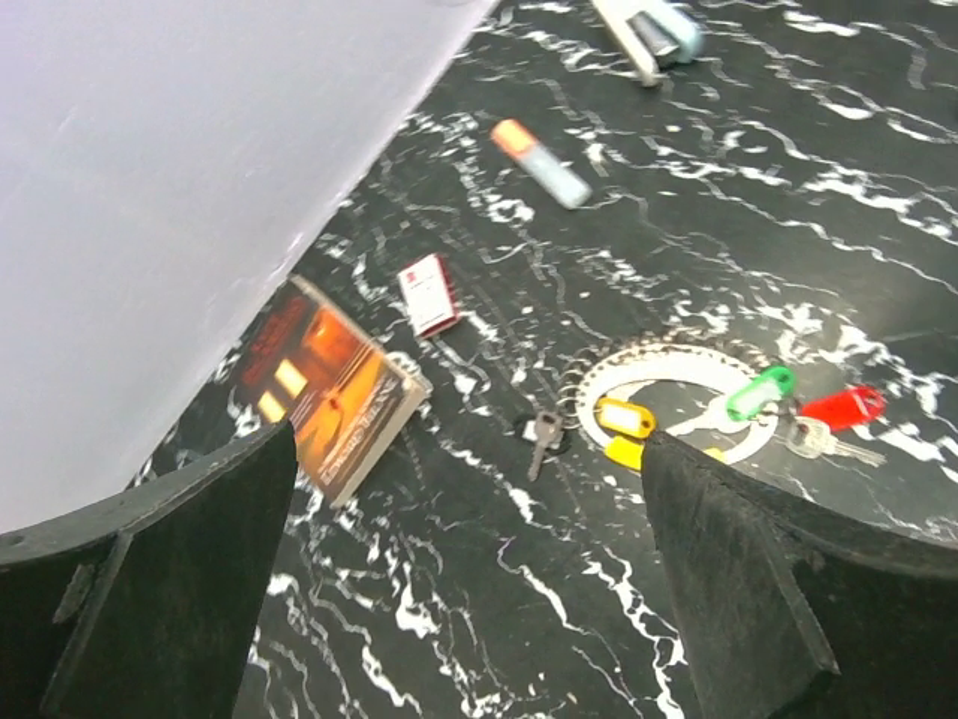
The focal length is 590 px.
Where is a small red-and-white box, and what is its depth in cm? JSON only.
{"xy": [424, 280], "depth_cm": 52.7}
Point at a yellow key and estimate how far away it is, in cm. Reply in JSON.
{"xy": [626, 418], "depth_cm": 41.7}
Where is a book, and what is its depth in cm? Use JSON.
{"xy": [315, 370], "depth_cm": 54.4}
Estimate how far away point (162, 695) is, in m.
0.087
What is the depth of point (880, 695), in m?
0.065
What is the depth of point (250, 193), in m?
0.556
